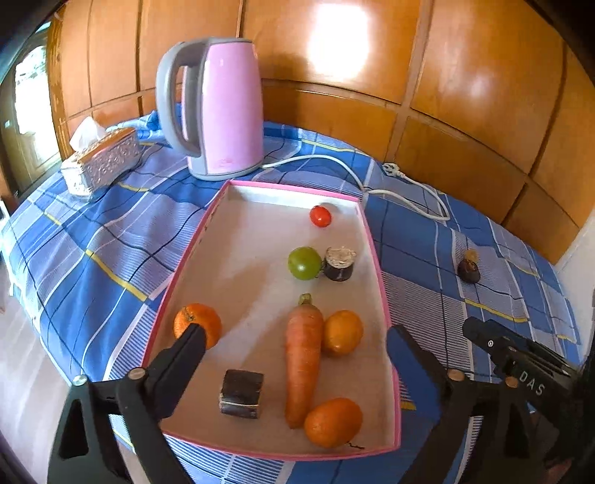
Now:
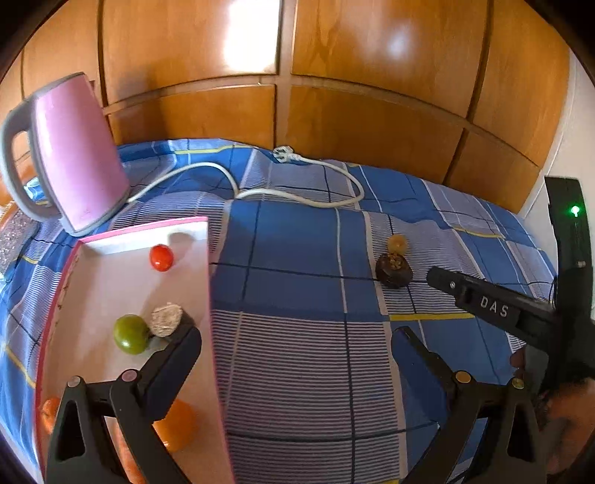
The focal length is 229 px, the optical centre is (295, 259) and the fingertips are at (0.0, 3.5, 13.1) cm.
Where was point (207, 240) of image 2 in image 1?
[360, 215]
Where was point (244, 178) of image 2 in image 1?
[367, 179]
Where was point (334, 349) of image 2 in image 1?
[435, 308]
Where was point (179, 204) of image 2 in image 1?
[322, 182]
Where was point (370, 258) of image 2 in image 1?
[453, 260]
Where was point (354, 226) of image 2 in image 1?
[445, 235]
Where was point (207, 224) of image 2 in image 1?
[357, 204]
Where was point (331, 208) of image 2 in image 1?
[432, 219]
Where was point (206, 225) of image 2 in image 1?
[356, 204]
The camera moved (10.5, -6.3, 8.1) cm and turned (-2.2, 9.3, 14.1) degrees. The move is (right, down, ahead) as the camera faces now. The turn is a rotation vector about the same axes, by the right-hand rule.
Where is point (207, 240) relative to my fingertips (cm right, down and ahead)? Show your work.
Match in image 1: (360, 215)
Lens distortion: too large to triangulate
Depth by eye ≈ 20.0 cm
Right of the camera ≈ -8.2 cm
Down from the camera ≈ -1.8 cm
From the fingertips = (right, down, depth) - fingertips = (-8.2, -1.8, 20.0) - (0.0, 3.5, 13.1) = (-8.2, -5.3, 6.9) cm
Between the fingers? no
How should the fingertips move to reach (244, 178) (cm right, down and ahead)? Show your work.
Match in image 1: (367, 179)
Lens distortion: too large to triangulate
Depth by eye ≈ 32.9 cm
Right of the camera ≈ -7.8 cm
Down from the camera ≈ -12.5 cm
From the fingertips = (right, down, depth) - fingertips = (-7.8, -12.5, 32.9) - (0.0, 3.5, 13.1) = (-7.8, -16.0, 19.8) cm
Between the fingers? no
